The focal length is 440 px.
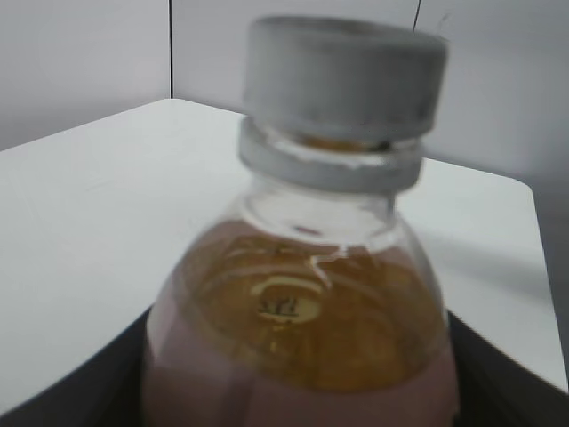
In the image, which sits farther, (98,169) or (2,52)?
(2,52)

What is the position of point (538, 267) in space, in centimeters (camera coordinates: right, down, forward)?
(23.4, 6.3, 40.7)

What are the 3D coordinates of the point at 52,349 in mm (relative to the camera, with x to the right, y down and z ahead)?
(-141, 91, 269)

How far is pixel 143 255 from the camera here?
1.180ft

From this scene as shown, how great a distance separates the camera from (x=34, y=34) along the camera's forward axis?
55.9cm

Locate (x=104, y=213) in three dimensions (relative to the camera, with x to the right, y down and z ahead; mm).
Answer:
(-168, 13, 410)

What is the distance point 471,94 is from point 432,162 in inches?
3.94

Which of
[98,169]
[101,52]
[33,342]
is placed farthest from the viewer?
[101,52]

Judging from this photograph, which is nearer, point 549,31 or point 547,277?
point 547,277

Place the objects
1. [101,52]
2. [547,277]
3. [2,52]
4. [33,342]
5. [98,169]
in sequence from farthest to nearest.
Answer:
1. [101,52]
2. [2,52]
3. [98,169]
4. [547,277]
5. [33,342]

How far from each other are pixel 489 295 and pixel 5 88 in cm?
59.3

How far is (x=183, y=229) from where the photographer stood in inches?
15.69

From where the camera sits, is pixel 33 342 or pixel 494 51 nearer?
pixel 33 342

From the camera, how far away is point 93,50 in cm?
63.7

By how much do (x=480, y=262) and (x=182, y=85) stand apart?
57.0 cm

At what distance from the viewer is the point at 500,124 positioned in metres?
0.581

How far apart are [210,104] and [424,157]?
367 mm

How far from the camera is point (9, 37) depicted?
535mm

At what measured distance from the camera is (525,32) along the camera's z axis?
53.2cm

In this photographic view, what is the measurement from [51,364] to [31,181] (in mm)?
251

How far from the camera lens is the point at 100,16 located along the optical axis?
2.065ft

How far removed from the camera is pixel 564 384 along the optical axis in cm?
28.6
